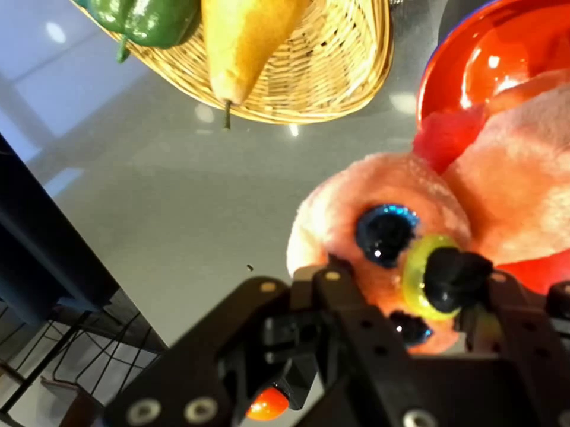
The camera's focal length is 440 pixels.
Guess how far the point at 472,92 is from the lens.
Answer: 27.4 centimeters, roughly.
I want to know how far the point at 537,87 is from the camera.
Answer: 16.1 centimeters or so.
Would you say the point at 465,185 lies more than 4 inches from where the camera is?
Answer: yes
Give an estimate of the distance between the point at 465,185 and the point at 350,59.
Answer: About 15.3 centimeters.
